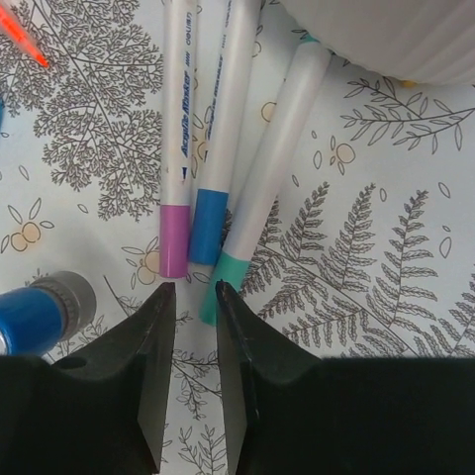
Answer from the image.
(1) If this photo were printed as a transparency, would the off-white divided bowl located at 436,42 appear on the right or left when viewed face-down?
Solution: left
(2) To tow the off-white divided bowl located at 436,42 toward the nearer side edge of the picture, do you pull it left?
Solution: no
